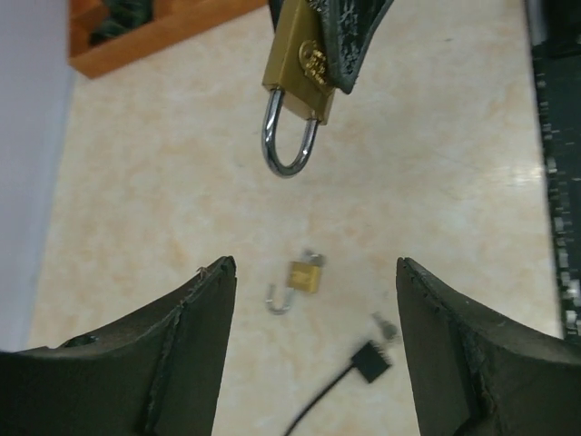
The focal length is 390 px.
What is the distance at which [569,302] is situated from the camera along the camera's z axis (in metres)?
0.360

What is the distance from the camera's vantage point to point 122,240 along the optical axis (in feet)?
1.914

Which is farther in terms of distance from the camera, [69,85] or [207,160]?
[69,85]

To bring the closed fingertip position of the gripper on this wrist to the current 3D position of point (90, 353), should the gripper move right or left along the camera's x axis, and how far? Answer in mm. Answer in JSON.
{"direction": "left", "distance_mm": 41}

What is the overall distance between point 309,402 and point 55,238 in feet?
1.543

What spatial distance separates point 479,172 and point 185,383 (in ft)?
1.344

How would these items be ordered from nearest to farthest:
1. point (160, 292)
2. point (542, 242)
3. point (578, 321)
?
1. point (578, 321)
2. point (542, 242)
3. point (160, 292)

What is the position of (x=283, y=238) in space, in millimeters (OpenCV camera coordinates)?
(-8, 25, 488)

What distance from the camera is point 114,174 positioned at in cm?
61.8

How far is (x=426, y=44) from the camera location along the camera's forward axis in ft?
1.556

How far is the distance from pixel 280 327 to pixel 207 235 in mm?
159

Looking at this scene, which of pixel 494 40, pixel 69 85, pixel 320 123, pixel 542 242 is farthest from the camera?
pixel 69 85

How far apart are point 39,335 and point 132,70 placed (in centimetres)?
43.8

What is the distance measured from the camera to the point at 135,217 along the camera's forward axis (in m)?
0.583

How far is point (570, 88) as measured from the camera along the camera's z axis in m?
0.398

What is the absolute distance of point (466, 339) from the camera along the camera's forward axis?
78 millimetres

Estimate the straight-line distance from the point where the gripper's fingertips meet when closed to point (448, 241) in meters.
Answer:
0.312

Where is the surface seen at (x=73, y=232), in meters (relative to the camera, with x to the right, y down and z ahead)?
(-0.334, 0.023, 0.623)

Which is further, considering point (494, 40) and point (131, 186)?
point (131, 186)

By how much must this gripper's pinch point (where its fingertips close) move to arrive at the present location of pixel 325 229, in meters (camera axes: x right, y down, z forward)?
(0.033, -0.006, 0.322)

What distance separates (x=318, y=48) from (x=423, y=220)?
330mm

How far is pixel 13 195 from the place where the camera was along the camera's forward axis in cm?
63.5

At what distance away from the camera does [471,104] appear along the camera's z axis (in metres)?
0.437

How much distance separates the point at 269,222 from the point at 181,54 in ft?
1.062

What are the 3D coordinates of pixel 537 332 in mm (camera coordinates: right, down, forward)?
(51, 24, 78)

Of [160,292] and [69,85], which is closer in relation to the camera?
[160,292]

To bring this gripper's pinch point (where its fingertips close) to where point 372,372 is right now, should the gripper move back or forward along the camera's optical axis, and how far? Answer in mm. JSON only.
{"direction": "forward", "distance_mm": 248}
